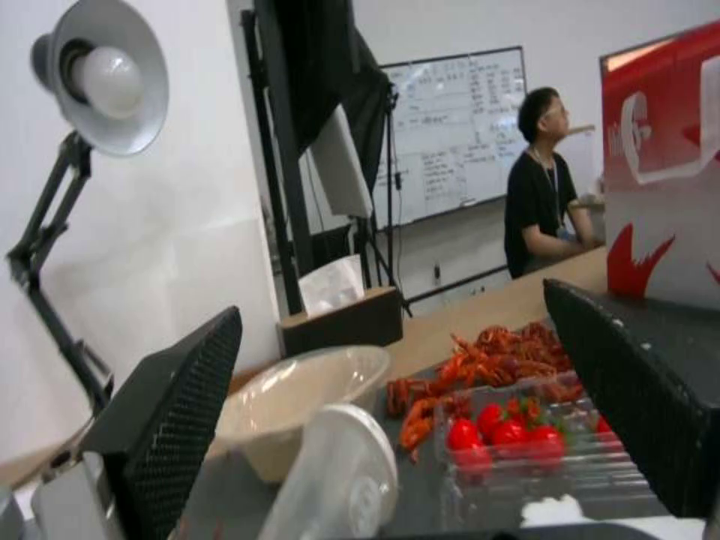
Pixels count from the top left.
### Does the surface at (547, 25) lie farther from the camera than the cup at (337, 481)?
yep

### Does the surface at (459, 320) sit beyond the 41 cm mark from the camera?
yep

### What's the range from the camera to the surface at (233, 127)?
around 66.0 cm

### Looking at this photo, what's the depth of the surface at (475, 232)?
around 313.1 cm

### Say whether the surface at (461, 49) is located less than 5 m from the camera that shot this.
yep

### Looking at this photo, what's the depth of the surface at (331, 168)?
around 142.2 cm

